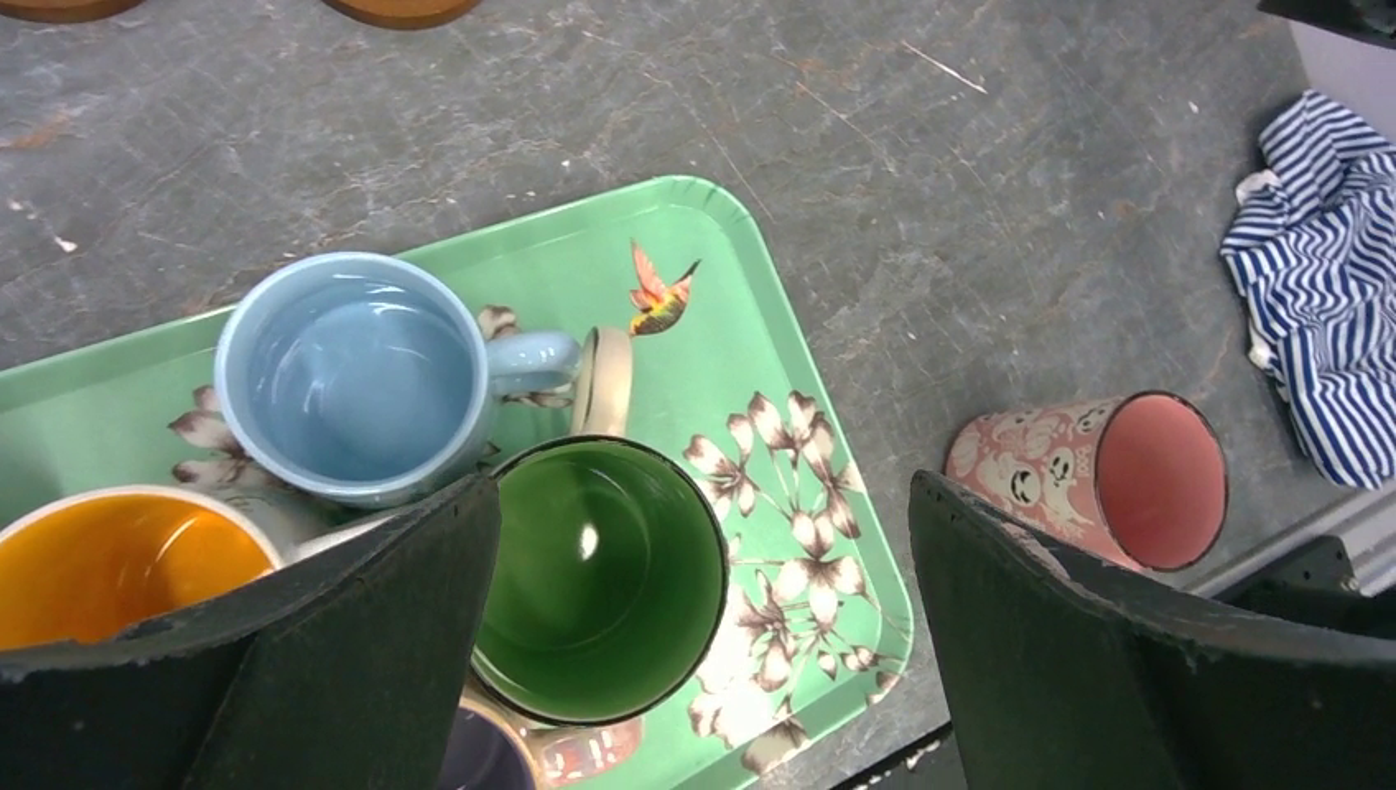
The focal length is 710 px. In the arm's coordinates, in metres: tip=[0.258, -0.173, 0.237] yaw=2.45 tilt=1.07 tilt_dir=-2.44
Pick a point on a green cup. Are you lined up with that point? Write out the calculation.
Green cup: at (608, 588)
Going straight down, the gripper lands at: (579, 500)
Error right in the picture ≈ 0.014 m
Error up in the picture ≈ -0.040 m
Picture right, in the arm's axes = (cos(yaw), sin(yaw)) = (cos(2.45), sin(2.45)) = (-0.770, 0.638)
Picture up, in the arm's axes = (-sin(yaw), cos(yaw)) = (-0.638, -0.770)
Move = error right × picture right + error up × picture up = 0.014 × (-0.770, 0.638) + (-0.040) × (-0.638, -0.770) = (0.015, 0.040) m
Target = tip + move = (0.258, -0.173) + (0.015, 0.040) = (0.273, -0.133) m
Length of the move = √(0.015² + 0.040²) = 0.043 m
Lined up (within 0.02 m)? 0.043 ≥ 0.02, so no
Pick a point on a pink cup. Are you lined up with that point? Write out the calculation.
Pink cup: at (1074, 453)
Going straight down, the gripper lands at: (579, 500)
Error right in the picture ≈ 0.226 m
Error up in the picture ≈ 0.020 m
Picture right, in the arm's axes = (cos(yaw), sin(yaw)) = (cos(2.45), sin(2.45)) = (-0.770, 0.638)
Picture up, in the arm's axes = (-sin(yaw), cos(yaw)) = (-0.638, -0.770)
Move = error right × picture right + error up × picture up = 0.226 × (-0.770, 0.638) + 0.020 × (-0.638, -0.770) = (-0.187, 0.129) m
Target = tip + move = (0.258, -0.173) + (-0.187, 0.129) = (0.071, -0.044) m
Length of the move = √((-0.187)² + 0.129²) = 0.227 m
Lined up (within 0.02 m)? 0.227 ≥ 0.02, so no
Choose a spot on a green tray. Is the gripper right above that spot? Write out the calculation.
Green tray: at (807, 659)
Going straight down, the gripper lands at: (579, 500)
Error right in the picture ≈ 0.132 m
Error up in the picture ≈ -0.087 m
Picture right, in the arm's axes = (cos(yaw), sin(yaw)) = (cos(2.45), sin(2.45)) = (-0.770, 0.638)
Picture up, in the arm's axes = (-sin(yaw), cos(yaw)) = (-0.638, -0.770)
Move = error right × picture right + error up × picture up = 0.132 × (-0.770, 0.638) + (-0.087) × (-0.638, -0.770) = (-0.046, 0.151) m
Target = tip + move = (0.258, -0.173) + (-0.046, 0.151) = (0.212, -0.022) m
Length of the move = √((-0.046)² + 0.151²) = 0.158 m
Lined up (within 0.02 m)? 0.158 ≥ 0.02, so no
